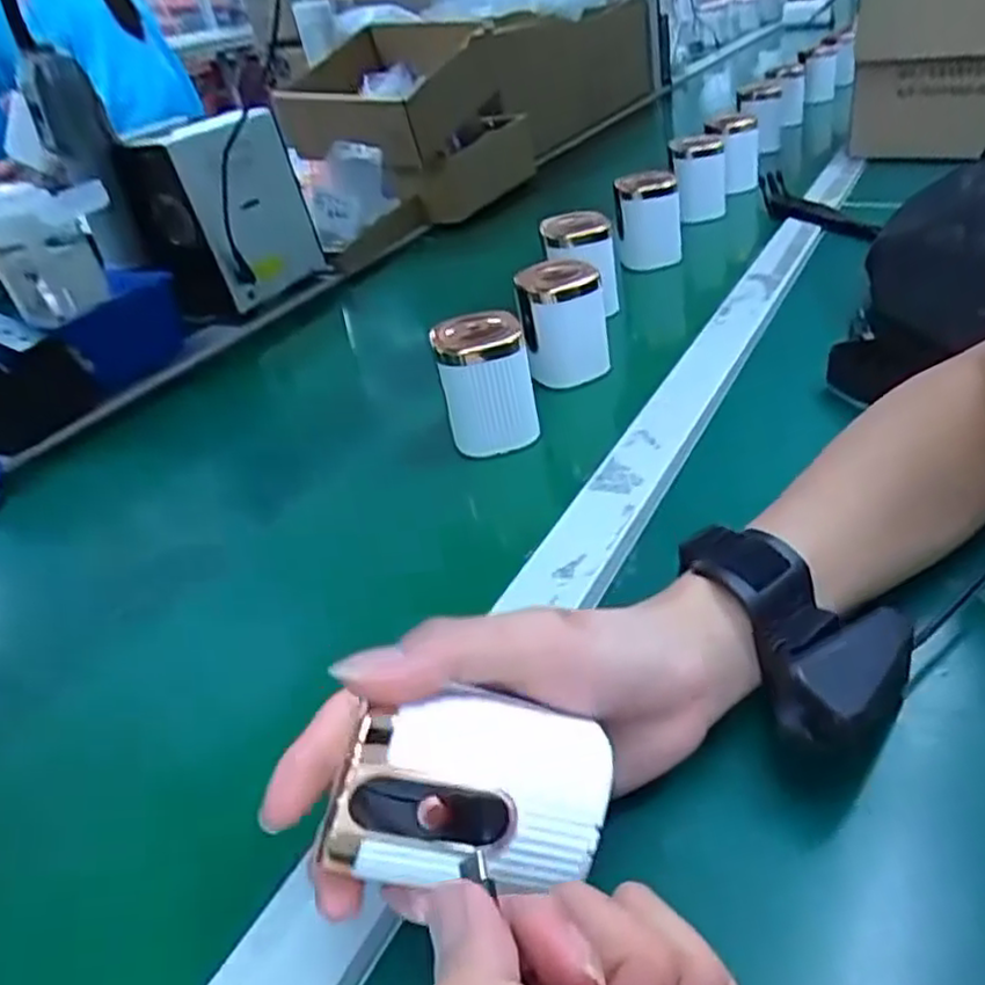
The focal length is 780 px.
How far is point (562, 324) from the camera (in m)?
0.510
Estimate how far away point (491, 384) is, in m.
0.453
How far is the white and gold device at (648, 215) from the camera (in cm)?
69.5
